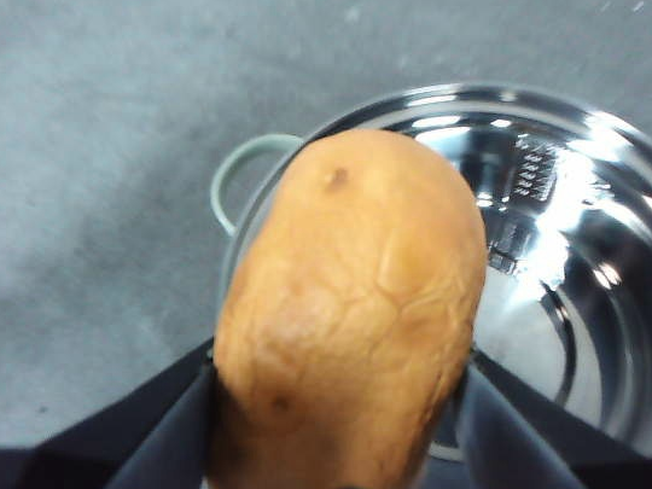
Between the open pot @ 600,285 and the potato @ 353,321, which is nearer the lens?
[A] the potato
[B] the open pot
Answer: [A] the potato
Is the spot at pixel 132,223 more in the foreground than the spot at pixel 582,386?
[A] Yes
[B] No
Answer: [B] No
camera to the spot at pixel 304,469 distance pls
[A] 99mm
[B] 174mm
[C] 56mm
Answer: [A] 99mm
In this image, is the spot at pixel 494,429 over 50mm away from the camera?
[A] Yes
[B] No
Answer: [A] Yes
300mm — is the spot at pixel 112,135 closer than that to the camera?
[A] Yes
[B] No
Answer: [B] No
